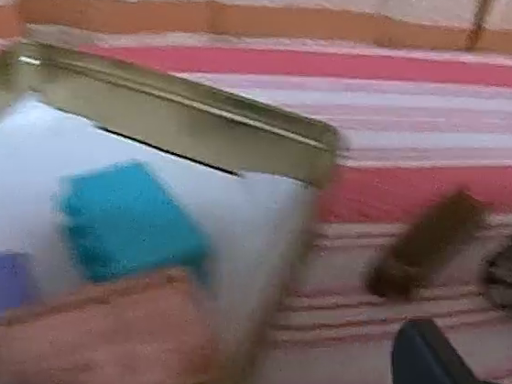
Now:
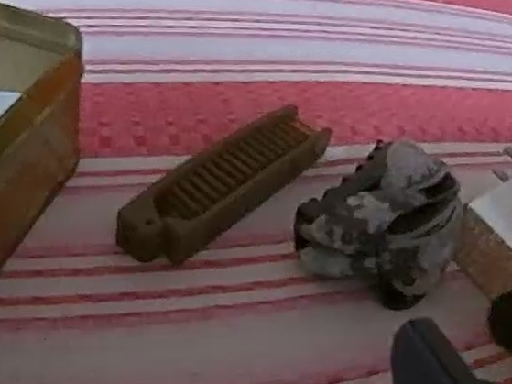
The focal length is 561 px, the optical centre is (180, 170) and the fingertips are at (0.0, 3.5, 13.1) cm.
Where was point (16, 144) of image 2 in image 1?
[311, 218]
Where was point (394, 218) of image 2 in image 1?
out of view
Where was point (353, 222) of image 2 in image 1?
out of view
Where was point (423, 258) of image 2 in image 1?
out of view
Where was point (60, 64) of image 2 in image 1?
[325, 157]
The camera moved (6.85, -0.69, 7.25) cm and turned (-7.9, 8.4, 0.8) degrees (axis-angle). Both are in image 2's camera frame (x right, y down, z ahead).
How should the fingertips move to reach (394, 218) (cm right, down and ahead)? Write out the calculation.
Same point in image 1: out of view, so can't triangulate
Estimated depth ≈ 16.6 cm
Right of the camera ≈ 6.7 cm
Down from the camera ≈ 1.5 cm
From the fingertips = (right, down, depth) - fingertips = (6.7, 1.5, 16.6) - (0.0, 3.5, 13.1) = (6.7, -2.0, 3.5) cm
Between the fingers? no
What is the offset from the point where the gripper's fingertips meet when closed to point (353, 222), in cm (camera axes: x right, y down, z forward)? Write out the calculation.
Same point in image 1: out of view, so can't triangulate
Estimated depth ≈ 16.6 cm
Right of the camera ≈ 5.3 cm
Down from the camera ≈ 1.6 cm
From the fingertips = (right, down, depth) - fingertips = (5.3, 1.6, 16.6) - (0.0, 3.5, 13.1) = (5.3, -1.9, 3.5) cm
Between the fingers? no
